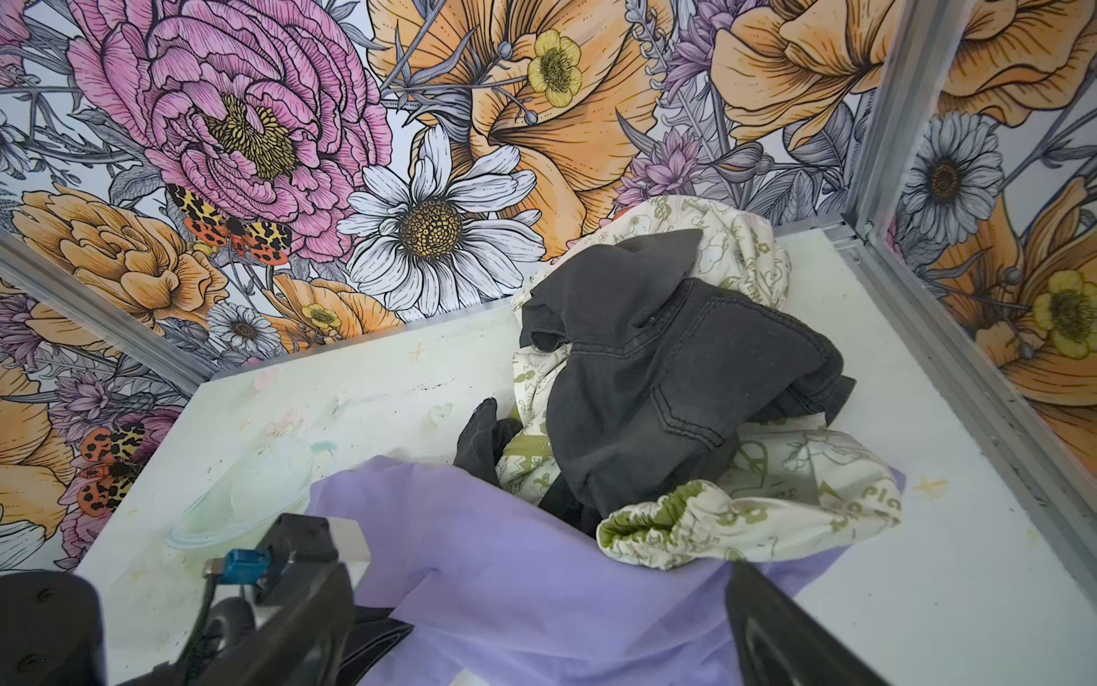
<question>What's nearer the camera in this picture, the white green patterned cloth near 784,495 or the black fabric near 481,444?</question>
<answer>white green patterned cloth</answer>
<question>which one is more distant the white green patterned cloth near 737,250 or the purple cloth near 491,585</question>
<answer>white green patterned cloth</answer>
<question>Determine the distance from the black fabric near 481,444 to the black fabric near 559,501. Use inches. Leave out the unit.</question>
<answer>3.7</answer>
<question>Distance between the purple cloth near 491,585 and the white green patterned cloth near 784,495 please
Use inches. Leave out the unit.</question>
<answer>8.6</answer>
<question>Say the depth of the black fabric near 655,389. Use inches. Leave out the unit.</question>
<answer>11.9</answer>
